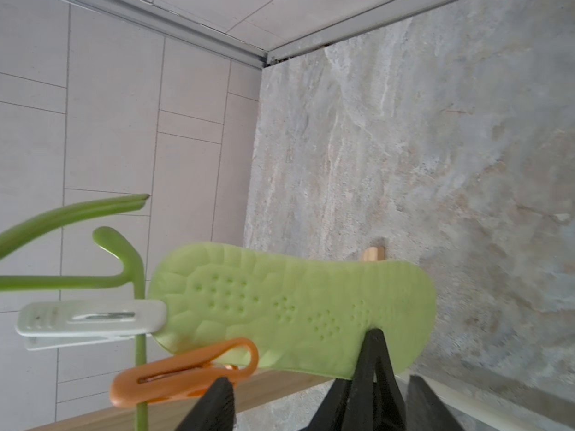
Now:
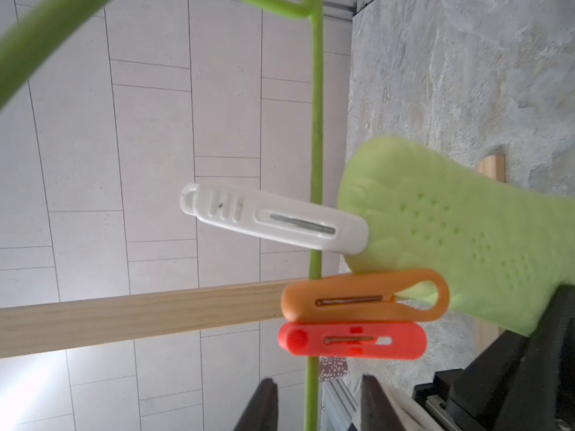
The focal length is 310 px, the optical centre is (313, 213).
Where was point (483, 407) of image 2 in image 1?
moved
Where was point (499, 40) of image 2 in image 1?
[385, 144]
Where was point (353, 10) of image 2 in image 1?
[263, 61]
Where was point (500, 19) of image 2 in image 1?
[387, 126]
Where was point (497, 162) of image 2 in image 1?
[378, 253]
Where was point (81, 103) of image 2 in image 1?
out of view
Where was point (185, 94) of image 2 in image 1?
[56, 117]
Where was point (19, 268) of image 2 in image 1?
out of view
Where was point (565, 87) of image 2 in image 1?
[430, 205]
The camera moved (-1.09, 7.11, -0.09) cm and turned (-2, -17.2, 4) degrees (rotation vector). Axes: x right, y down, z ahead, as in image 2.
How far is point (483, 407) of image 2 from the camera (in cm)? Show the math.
In image 1: it moved, so can't triangulate
Depth by eye ≈ 16.9 cm
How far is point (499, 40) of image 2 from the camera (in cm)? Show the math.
In image 1: (385, 144)
Lens distortion: small, but non-square pixels can throw off triangulation
Depth by eye ≈ 32.0 cm
